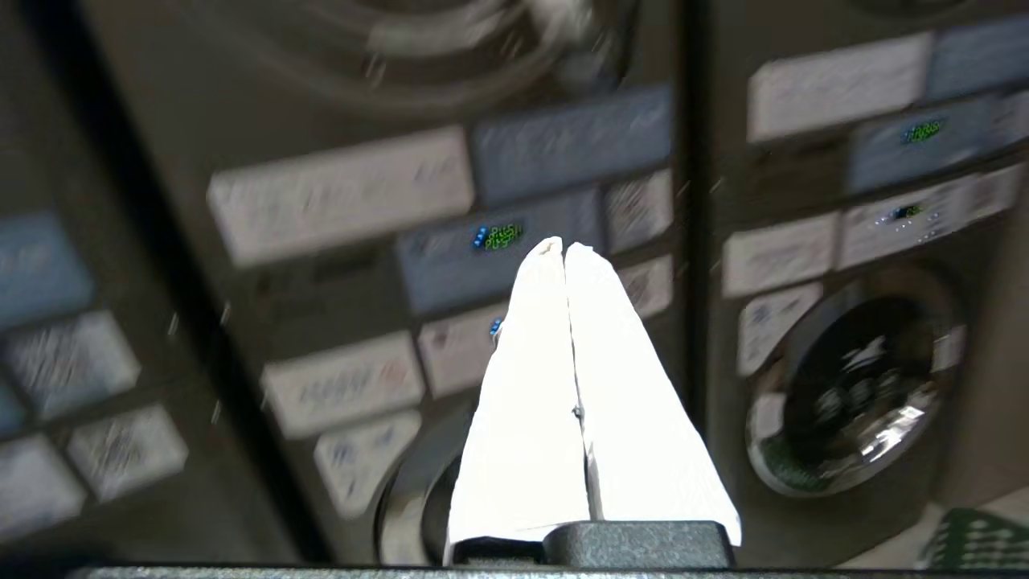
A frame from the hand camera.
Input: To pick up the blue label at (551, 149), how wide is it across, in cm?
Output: roughly 9.7 centimetres
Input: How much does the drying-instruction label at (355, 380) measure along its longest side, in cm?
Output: roughly 19.5 centimetres
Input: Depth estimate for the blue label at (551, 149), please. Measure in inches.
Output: roughly 26.4 inches
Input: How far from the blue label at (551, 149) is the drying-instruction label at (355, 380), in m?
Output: roughly 0.399 metres
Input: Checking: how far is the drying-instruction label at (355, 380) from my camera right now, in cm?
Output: roughly 70.7 centimetres
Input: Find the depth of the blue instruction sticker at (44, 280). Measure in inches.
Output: roughly 21.5 inches
